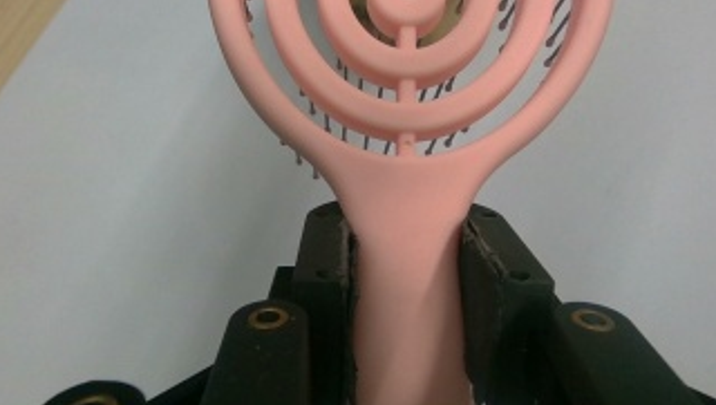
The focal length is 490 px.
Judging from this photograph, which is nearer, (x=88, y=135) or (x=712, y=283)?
(x=712, y=283)

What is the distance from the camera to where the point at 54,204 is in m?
0.260

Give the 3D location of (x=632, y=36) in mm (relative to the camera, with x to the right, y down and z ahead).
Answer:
(138, -83, 245)

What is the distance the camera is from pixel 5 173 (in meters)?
0.270

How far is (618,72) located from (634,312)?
0.117 meters

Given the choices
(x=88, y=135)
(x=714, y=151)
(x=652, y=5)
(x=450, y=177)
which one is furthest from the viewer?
(x=88, y=135)

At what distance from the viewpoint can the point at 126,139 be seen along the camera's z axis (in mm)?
266

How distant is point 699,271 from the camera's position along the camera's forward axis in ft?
0.682

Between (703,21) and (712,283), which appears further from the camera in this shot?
(703,21)

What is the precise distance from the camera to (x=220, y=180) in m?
0.251

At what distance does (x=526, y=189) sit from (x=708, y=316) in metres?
0.091

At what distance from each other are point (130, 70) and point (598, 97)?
0.253 m

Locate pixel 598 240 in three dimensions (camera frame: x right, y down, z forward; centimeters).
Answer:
(10.8, 1.7, 21.7)

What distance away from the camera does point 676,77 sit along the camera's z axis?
9.27 inches

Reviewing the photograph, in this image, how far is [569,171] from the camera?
229 mm

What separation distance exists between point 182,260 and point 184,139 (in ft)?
0.216

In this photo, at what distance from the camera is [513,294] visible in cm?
6.2

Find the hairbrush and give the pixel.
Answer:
(410, 86)
